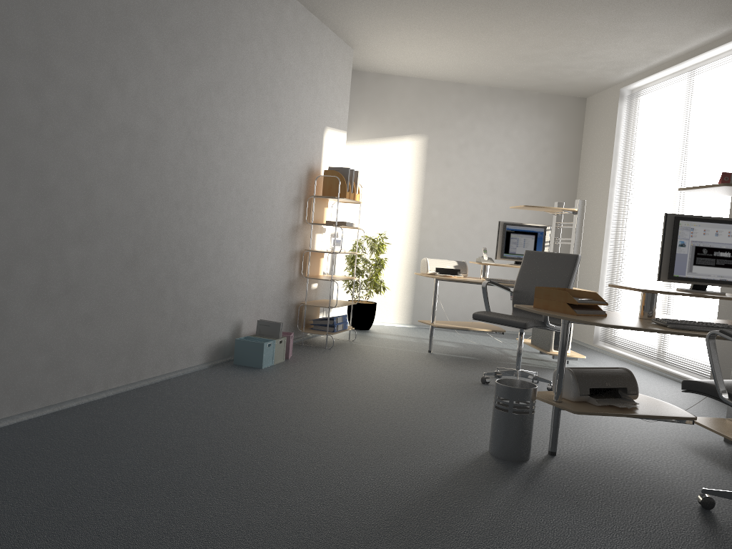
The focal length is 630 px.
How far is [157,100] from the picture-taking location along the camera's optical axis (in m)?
3.84

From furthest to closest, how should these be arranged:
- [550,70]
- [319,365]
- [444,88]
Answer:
[444,88], [550,70], [319,365]

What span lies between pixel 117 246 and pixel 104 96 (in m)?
0.83

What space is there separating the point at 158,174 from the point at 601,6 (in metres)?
3.61

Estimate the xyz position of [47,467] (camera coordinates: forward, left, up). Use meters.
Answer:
(2.56, 1.29, -0.78)

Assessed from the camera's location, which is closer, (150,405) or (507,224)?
(150,405)

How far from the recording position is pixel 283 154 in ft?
17.8

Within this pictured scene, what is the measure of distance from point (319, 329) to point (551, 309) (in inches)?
117

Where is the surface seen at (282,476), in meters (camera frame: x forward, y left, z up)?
(2.68, 0.35, -0.85)

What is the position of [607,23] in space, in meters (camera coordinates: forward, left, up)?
(5.30, -2.02, 2.10)

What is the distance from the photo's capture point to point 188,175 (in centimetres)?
420

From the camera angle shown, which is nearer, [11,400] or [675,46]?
[11,400]

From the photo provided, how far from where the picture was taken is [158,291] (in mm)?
4026

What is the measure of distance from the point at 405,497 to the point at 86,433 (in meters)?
1.55

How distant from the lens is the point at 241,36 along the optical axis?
4633mm

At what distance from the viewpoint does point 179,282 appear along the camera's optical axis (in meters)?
4.23

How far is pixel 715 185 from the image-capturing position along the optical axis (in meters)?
3.35

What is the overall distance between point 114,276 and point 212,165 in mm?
1185

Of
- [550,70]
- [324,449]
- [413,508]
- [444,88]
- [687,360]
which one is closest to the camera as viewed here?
[413,508]

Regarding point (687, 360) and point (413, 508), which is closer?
point (413, 508)

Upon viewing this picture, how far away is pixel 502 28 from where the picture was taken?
5649 millimetres

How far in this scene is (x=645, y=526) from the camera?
2.49 meters

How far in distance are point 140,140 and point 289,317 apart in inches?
99.1
